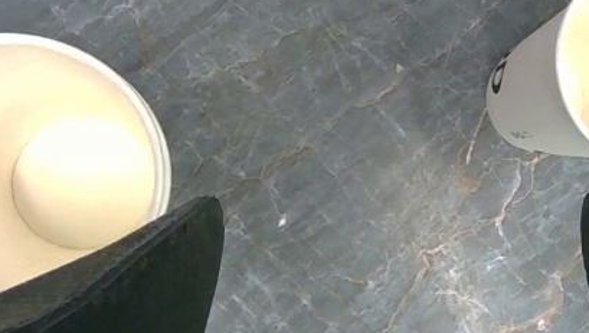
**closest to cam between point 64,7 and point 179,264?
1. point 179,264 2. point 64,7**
1. point 179,264

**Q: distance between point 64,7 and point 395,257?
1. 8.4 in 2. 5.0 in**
1. 8.4 in

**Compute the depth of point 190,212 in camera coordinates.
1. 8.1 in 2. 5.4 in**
2. 5.4 in

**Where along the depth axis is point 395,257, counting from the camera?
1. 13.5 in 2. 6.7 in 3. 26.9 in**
1. 13.5 in

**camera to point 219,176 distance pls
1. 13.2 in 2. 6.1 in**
1. 13.2 in

